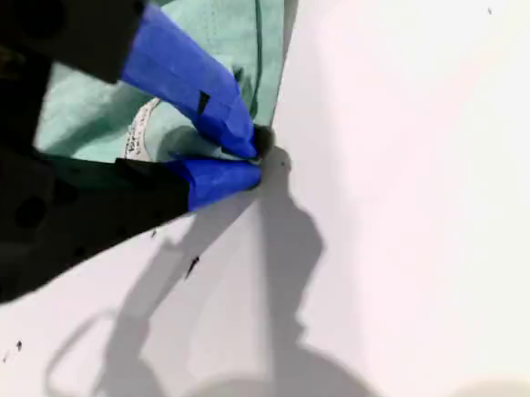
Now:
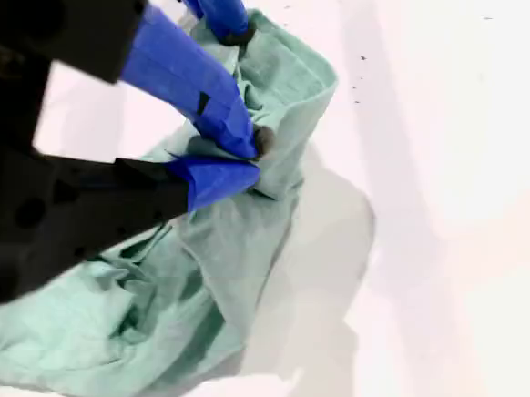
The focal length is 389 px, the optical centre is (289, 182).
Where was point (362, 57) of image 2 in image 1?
out of view
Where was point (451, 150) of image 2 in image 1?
out of view
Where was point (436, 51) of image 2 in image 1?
out of view
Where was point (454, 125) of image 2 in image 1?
out of view
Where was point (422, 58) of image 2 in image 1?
out of view
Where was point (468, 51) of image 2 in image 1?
out of view
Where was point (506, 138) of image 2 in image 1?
out of view
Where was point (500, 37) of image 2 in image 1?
out of view
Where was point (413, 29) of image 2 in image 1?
out of view
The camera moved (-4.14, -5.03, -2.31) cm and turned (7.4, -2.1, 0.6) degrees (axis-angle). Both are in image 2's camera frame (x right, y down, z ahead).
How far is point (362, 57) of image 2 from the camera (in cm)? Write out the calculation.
Match in image 1: out of view, so can't triangulate
Depth by eye ≈ 20.7 cm
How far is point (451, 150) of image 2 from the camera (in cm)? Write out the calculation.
Match in image 1: out of view, so can't triangulate
Depth by eye ≈ 16.3 cm
